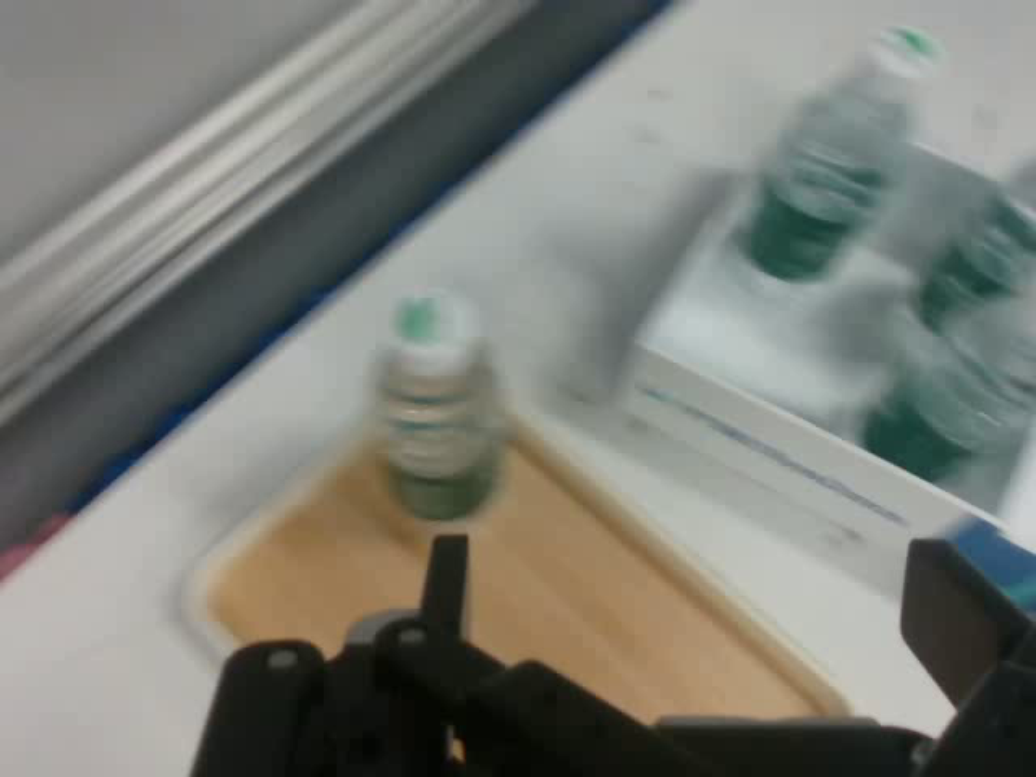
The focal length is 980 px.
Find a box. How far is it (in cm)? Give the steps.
Position in the image: (742, 371)
Edge pixels: (787, 493), (971, 172)
Apparent size = √((971 − 787)² + (493 − 172)²) = 370 px
Real size ≈ 21.7 cm
Distance = focal length × real size ÷ apparent size = 980 × 21.7 ÷ 370 = 57.5 cm
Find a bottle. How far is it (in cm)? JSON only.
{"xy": [441, 413], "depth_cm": 39.0}
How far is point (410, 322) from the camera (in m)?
0.363
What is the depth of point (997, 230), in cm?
48.0
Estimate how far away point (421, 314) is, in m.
0.364
